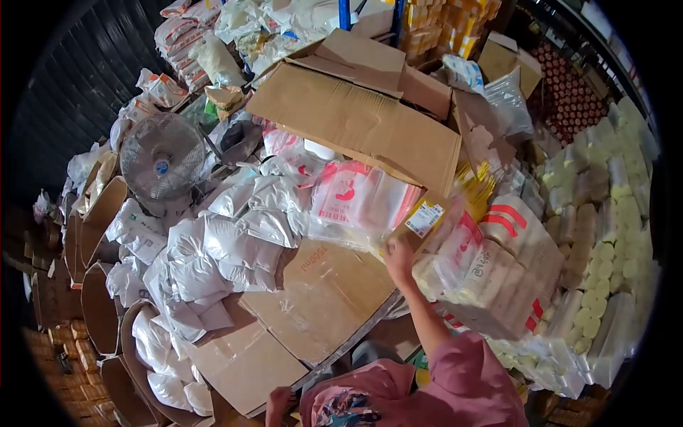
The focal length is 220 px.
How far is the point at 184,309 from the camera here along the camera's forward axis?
67.1 centimetres

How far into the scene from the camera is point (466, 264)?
0.725 metres

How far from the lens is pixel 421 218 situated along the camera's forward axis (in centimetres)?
65.1

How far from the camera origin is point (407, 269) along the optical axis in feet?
1.664

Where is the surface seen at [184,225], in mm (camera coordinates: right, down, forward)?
(-617, 63, 759)

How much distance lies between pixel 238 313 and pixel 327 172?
68.0 cm

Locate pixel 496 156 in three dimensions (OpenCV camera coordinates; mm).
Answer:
(895, -294, 927)

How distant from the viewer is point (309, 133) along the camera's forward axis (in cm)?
51.4

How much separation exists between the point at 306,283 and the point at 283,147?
23.50 inches

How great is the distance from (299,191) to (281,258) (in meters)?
0.277

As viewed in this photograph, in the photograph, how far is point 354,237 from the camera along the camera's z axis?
713mm

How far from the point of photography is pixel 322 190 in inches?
30.20

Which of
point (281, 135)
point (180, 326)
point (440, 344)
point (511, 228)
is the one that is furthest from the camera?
point (281, 135)

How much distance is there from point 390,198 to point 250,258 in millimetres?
550

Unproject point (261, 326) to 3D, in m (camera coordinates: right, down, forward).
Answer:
(-0.285, 0.467, 0.759)

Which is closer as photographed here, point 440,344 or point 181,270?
point 440,344

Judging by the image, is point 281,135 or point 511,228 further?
point 281,135

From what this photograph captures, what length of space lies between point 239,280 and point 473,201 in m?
1.052

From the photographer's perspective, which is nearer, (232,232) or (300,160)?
(232,232)

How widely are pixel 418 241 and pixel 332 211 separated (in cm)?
29.1

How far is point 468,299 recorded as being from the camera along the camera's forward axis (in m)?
0.672

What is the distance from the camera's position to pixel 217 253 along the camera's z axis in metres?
0.743

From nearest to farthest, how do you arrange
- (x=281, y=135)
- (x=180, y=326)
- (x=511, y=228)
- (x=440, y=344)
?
(x=440, y=344) → (x=180, y=326) → (x=511, y=228) → (x=281, y=135)
